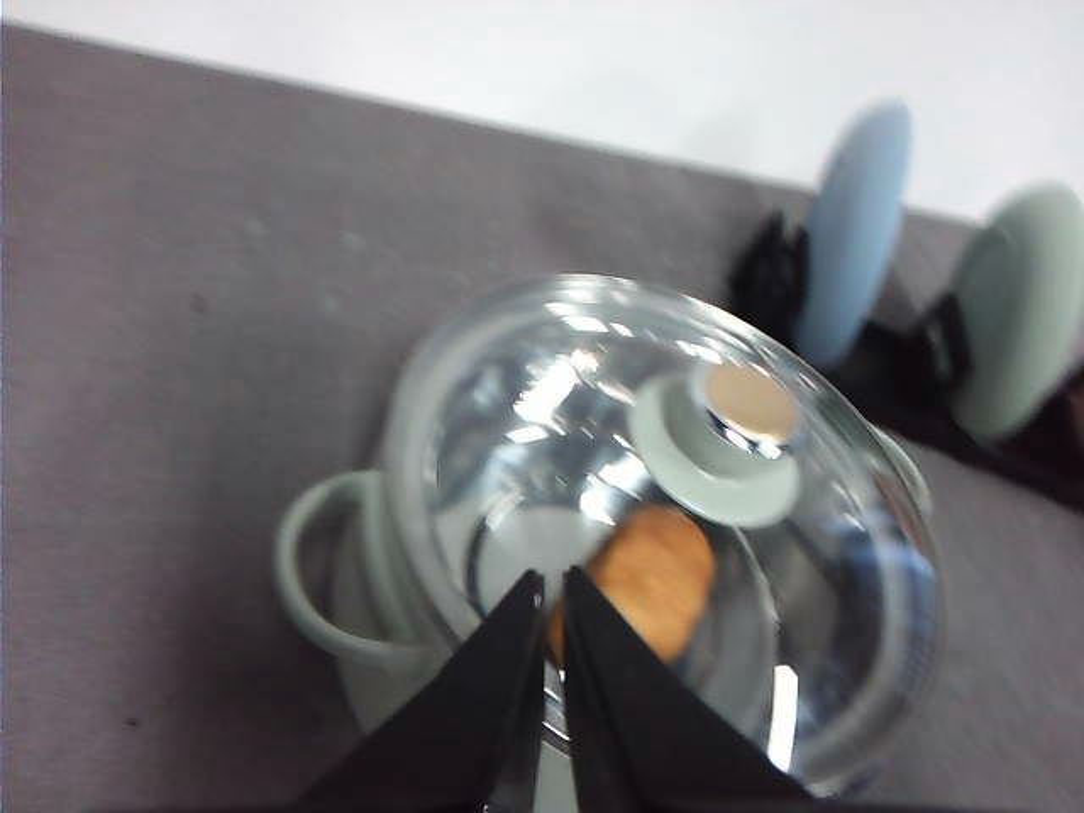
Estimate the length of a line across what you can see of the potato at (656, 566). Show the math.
Real span ≈ 5.2 cm
Endpoints: (620, 525), (699, 616)
Span in pixels = sqrt((699 - 620)^2 + (616 - 525)^2) = 121 px
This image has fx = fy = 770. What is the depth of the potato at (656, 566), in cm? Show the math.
Depth = focal length * real span / span in pixels = 770 * 5.2 / 121 = 33.1 cm
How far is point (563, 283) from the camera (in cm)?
36.7
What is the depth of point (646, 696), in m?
0.083
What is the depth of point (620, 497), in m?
0.426
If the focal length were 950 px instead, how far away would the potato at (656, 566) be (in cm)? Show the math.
Depth = focal length * real span / span in pixels = 950 * 5.2 / 121 = 40.8 cm
